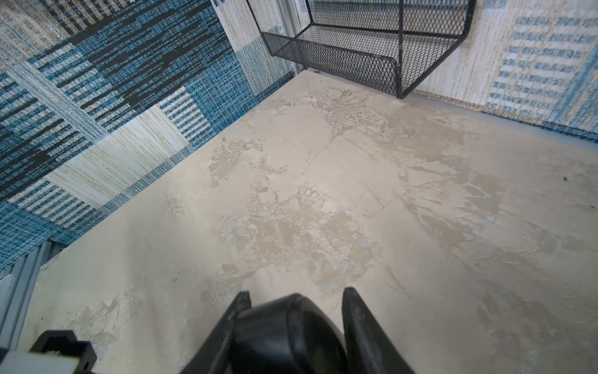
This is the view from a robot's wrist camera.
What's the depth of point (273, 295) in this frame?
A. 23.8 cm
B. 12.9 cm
A
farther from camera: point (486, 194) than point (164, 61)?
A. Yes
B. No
B
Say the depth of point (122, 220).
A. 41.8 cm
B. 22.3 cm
A
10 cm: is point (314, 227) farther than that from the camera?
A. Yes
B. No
A
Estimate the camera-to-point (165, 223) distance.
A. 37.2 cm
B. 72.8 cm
A
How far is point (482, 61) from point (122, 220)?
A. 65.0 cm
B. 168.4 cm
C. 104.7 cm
A
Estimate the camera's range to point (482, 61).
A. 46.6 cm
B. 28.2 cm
B
